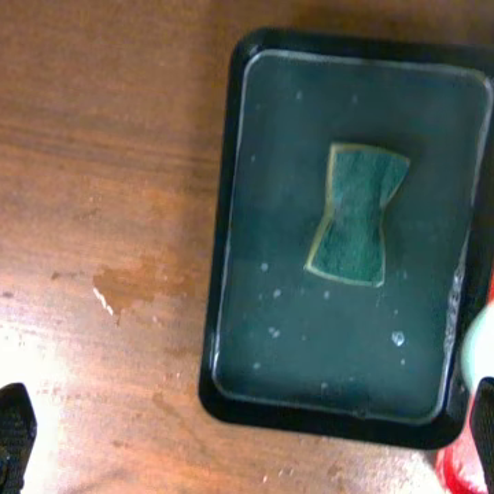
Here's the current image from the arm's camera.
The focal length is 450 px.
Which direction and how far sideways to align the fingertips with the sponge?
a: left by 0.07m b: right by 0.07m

b

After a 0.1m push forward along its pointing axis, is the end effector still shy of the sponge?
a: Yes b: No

a

